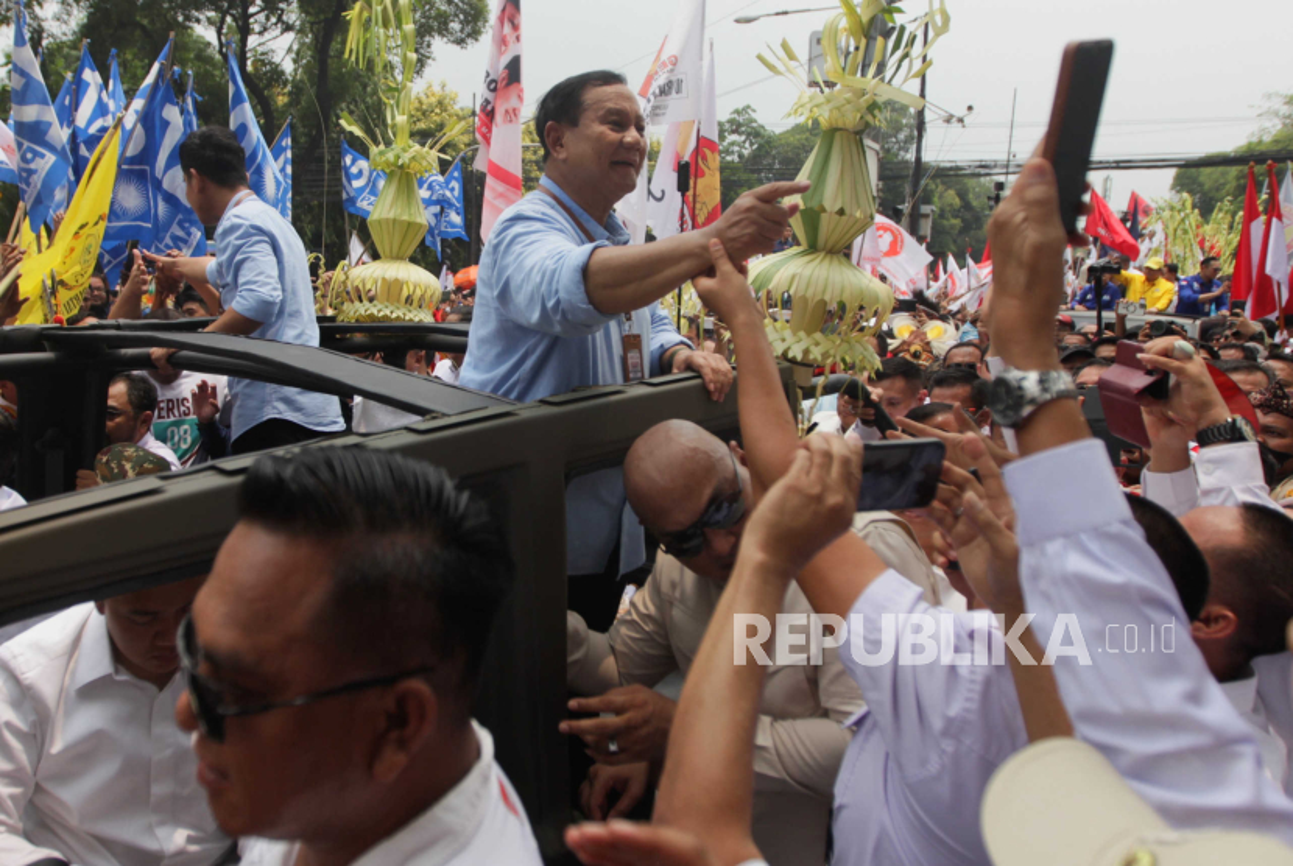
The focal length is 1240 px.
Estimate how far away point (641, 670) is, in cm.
187.9
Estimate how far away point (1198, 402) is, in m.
2.287
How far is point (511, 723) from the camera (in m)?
1.503
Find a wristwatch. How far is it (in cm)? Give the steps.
Position in the image: (1027, 393)
Opposite edges: (988, 405), (1072, 379)
Size in the image = √((1072 - 988)² + (405 - 379)²) = 88 px
Physical size ≈ 7.8 cm
Depth = focal length · physical size / size in the image = 1240 · 7.8 / 88 = 109.9 cm
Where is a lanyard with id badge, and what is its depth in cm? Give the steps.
Position in the image: (627, 323)
Opposite edges: (541, 184), (644, 377)
Size in the image = √((644 - 541)² + (377 - 184)²) = 219 px
Physical size ≈ 36.5 cm
Depth = focal length · physical size / size in the image = 1240 · 36.5 / 219 = 206.7 cm
